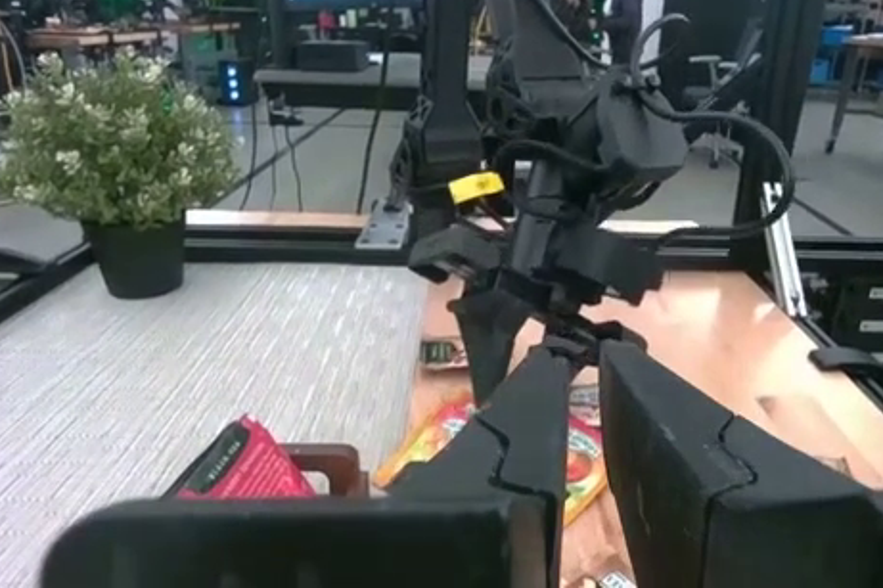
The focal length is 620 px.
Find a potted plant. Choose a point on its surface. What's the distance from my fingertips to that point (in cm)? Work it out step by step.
Where the fingertips would meet: at (577, 357), depth: about 11.0 cm
Potted plant: at (117, 148), depth: about 49.5 cm
Ahead = object depth - fingertip depth = 49.5 - 11.0 = 38.5 cm
Right of the fingertips: about -33.4 cm
Down from the fingertips: about -10.0 cm
Straight-line distance = sqrt(ahead^2 + right^2 + down^2) = sqrt(38.5^2 + (-33.4)^2 + (-10.0)^2) = 51.9 cm
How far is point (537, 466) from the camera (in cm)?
6.4
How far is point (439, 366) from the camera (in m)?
0.49
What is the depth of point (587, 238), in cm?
38.5
